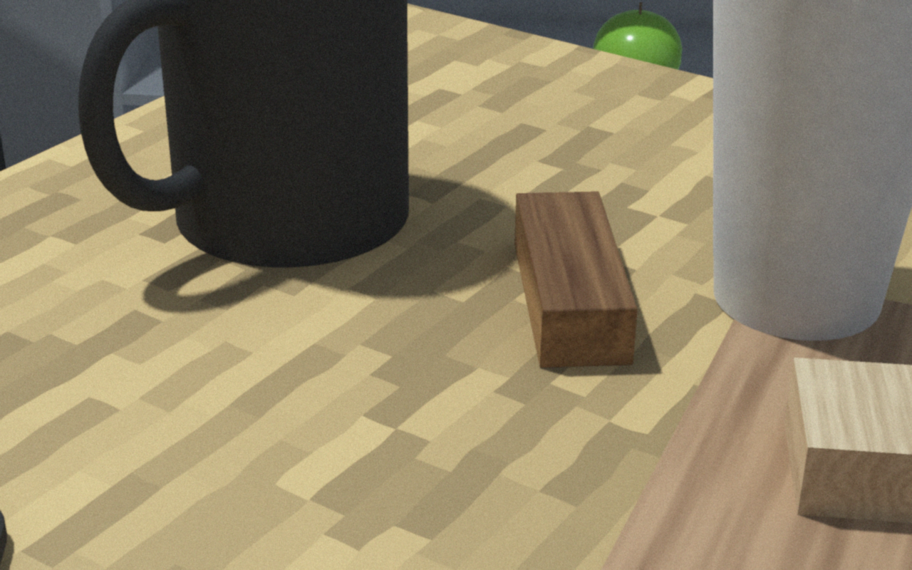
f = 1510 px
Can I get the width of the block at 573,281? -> Close to 31 mm.
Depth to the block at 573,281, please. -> Its depth is about 432 mm.
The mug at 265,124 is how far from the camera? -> 451 mm from the camera.
